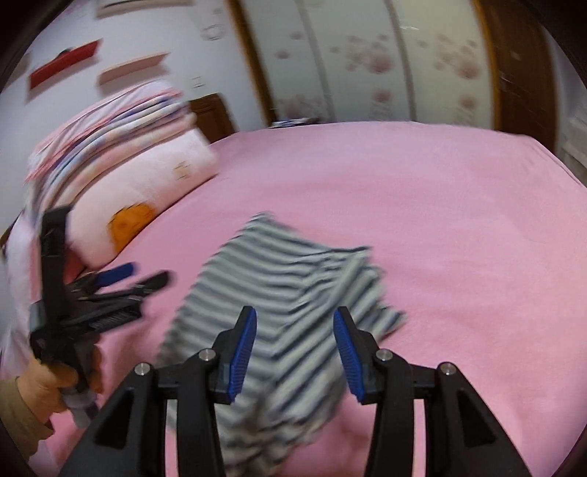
### Please report the distance between the lens and the point at 270,357. Measure in metres. Format: JSON
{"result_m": 0.179}

### Judging from the image, how far is the point at 270,357 from the point at 306,173 in metres? Format: JSON
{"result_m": 0.519}

### Depth check: which is nearer the camera, the point at 185,227 or the point at 283,295? Format: JSON
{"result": "point at 283,295"}

### Checking: how far is the point at 462,182 from my camera right now in metres? Format: JSON
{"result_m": 0.385}

### how much farther is the point at 306,173 compared to the point at 376,400
Measure in metres. Format: JSON
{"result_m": 0.530}

### please estimate depth for the point at 363,123
Measure in metres. Format: JSON
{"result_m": 1.006}

### Let me check the distance from the point at 283,295 to the point at 376,400. Measure in metres. Format: JSON
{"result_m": 0.169}

